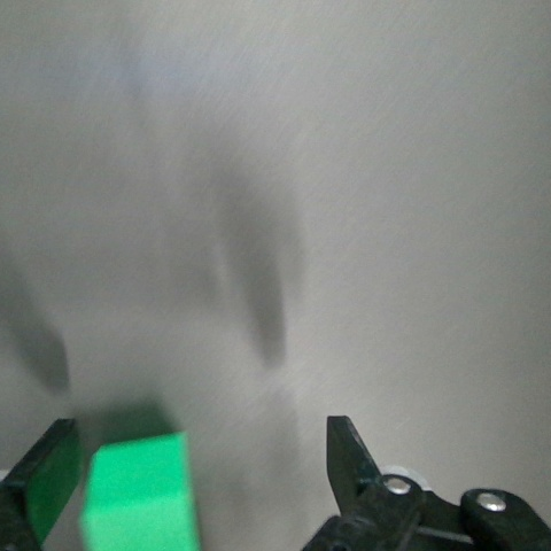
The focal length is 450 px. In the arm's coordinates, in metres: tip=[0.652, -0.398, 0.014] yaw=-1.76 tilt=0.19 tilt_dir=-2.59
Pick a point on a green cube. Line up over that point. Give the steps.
Green cube: at (141, 494)
Going straight down, the gripper lands at: (201, 418)
Error right in the picture: about -0.023 m
Error up in the picture: about -0.004 m
Picture right, in the arm's axes = (cos(yaw), sin(yaw)) = (cos(-1.76), sin(-1.76)) = (-0.188, -0.982)
Picture up, in the arm's axes = (-sin(yaw), cos(yaw)) = (0.982, -0.188)
Move = error right * picture right + error up * picture up = -0.023 * (-0.188, -0.982) + (-0.004) * (0.982, -0.188) = (0.000, 0.023) m
Target = tip + move = (0.652, -0.398) + (0.000, 0.023) = (0.652, -0.375) m
Length of the move = sqrt(0.000^2 + 0.023^2) = 0.023 m
Lined up before moving (within 0.02 m)? 0.023 >= 0.02, so no
